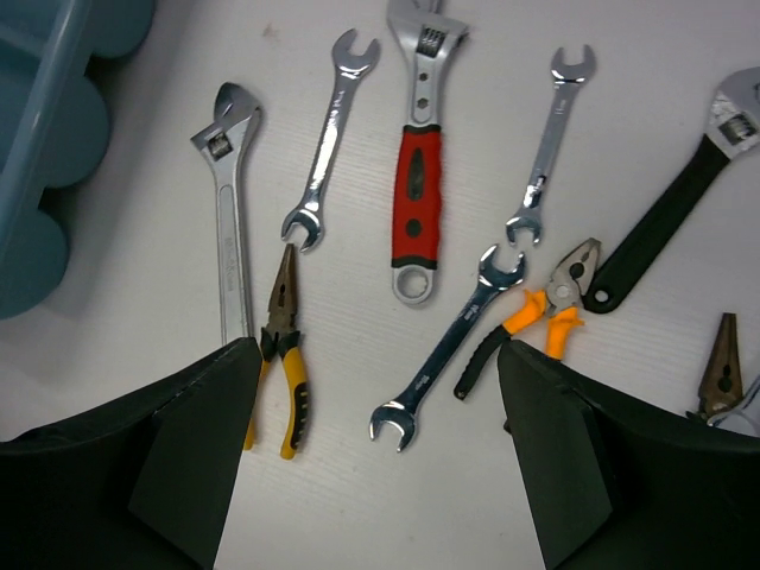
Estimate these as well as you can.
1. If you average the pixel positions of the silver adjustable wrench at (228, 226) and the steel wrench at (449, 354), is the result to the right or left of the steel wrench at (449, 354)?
left
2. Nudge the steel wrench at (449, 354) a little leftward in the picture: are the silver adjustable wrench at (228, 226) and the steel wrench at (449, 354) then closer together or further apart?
closer together
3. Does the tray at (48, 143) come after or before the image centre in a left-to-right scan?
before
